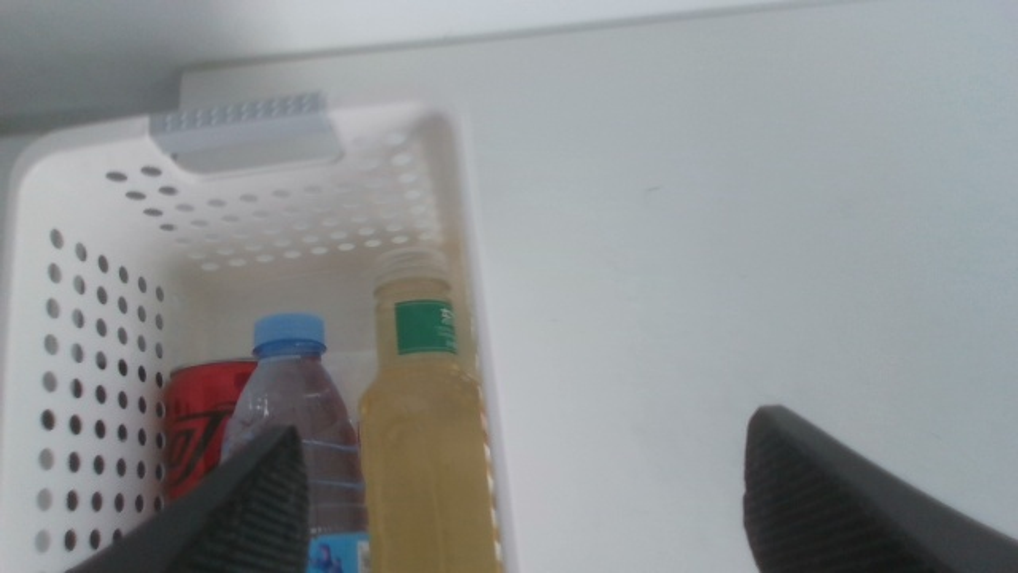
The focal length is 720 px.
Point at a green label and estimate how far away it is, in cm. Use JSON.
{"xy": [427, 327], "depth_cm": 34.2}
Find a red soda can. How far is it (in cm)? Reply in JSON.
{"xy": [201, 430], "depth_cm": 33.9}
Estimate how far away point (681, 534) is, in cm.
37.9
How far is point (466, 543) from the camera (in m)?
0.289
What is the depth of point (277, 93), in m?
0.480
